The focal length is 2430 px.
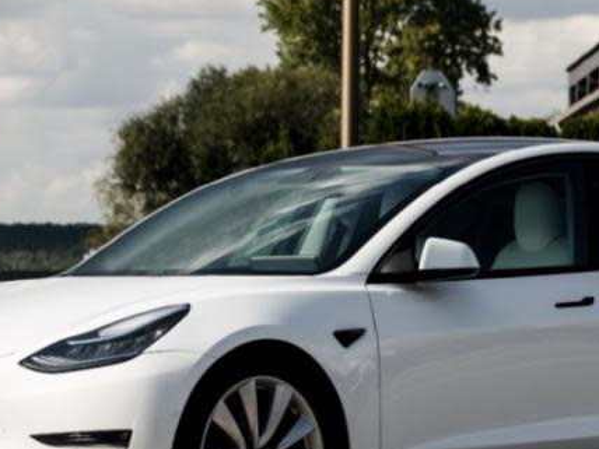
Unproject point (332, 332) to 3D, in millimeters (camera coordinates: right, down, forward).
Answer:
(121, 397, 8968)

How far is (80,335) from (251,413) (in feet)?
2.22

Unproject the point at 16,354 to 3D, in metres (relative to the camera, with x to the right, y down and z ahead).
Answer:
(-1.00, 0.46, 8.58)

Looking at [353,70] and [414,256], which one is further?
[353,70]

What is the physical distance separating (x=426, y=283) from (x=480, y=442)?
651 mm

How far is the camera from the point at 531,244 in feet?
32.5

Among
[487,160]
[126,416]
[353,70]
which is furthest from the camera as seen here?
[353,70]

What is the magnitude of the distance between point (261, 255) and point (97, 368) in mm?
1200

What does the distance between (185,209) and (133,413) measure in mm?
2140

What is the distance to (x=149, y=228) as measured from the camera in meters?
10.4

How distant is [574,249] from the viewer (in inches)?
394

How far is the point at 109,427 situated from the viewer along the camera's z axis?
8414mm

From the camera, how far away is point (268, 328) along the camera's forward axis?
8.77 metres

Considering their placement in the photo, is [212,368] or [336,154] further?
[336,154]

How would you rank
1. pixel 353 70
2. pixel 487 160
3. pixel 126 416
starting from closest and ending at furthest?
pixel 126 416 < pixel 487 160 < pixel 353 70

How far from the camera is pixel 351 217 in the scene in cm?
961

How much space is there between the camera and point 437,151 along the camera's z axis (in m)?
10.3

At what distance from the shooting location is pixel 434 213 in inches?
377

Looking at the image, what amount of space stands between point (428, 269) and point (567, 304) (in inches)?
32.9

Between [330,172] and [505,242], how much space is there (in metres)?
0.82

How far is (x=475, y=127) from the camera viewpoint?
4069cm

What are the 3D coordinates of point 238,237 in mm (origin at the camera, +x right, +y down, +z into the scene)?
(-243, 50, 9711)
